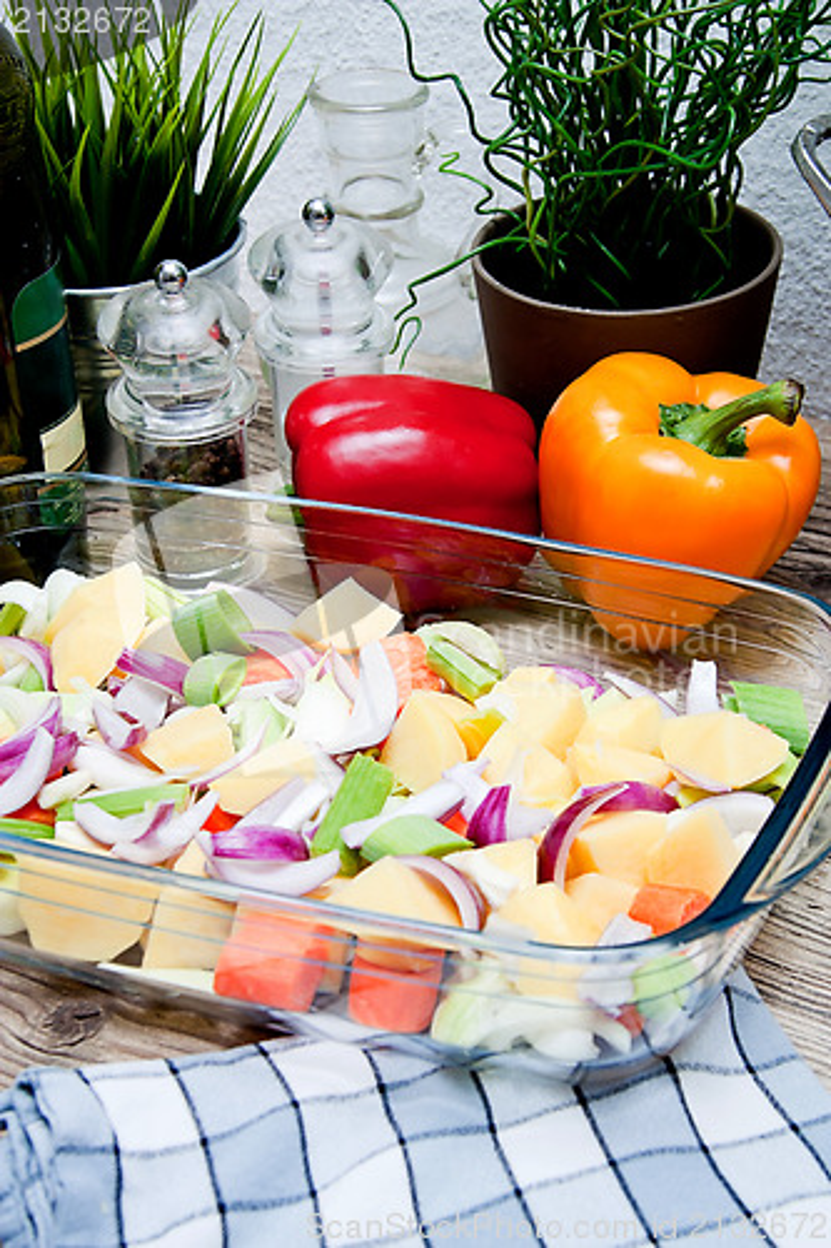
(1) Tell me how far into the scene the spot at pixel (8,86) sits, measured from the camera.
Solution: 31.1 inches or so.
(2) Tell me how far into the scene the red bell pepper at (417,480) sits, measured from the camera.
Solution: 32.3 inches or so.
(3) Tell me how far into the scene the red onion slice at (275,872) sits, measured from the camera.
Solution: 25.9 inches or so.
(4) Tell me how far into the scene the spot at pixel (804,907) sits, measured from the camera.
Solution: 27.8 inches or so.
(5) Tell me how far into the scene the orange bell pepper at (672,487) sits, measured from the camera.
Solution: 30.6 inches or so.
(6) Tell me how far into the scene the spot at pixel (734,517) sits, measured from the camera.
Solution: 30.7 inches or so.
